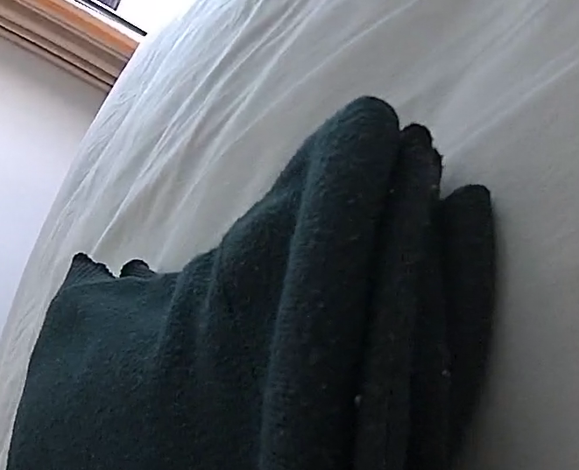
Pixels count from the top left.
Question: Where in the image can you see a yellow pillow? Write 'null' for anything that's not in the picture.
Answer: null

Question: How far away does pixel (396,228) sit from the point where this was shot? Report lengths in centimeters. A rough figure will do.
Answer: 12 centimetres

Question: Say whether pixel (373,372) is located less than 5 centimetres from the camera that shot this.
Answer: no

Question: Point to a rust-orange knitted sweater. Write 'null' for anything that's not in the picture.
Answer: null

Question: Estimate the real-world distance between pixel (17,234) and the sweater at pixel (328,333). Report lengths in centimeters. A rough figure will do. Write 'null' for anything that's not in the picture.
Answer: 188 centimetres

